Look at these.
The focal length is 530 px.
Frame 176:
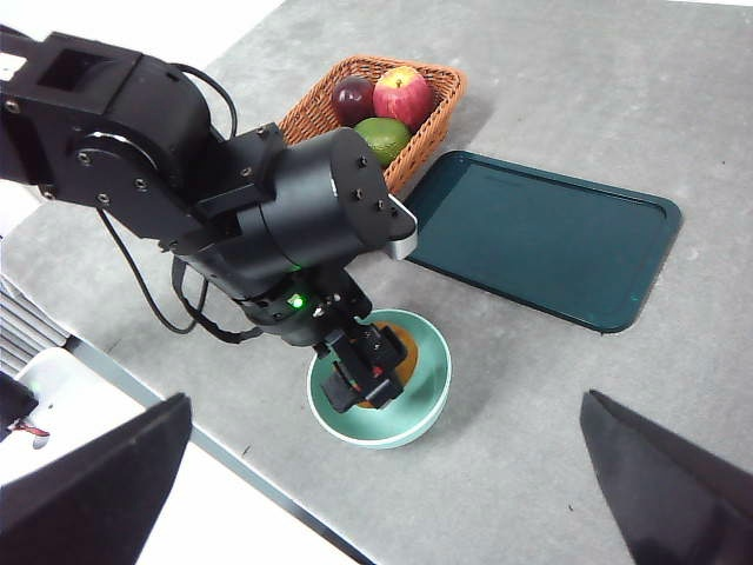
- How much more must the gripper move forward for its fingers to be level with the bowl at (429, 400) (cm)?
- Around 26.4 cm
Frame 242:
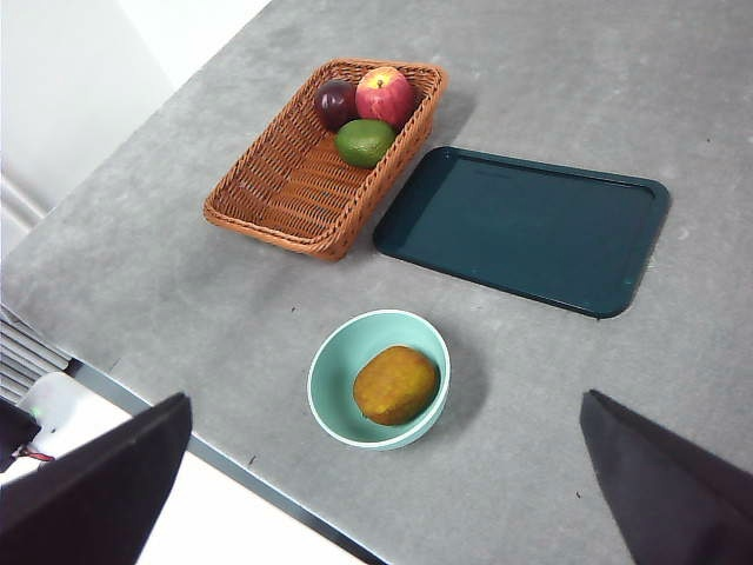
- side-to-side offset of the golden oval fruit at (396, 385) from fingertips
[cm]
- Right: 0.9 cm
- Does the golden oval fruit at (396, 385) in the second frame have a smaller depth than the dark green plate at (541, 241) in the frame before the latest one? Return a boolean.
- True
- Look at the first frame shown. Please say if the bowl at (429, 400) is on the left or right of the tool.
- Right
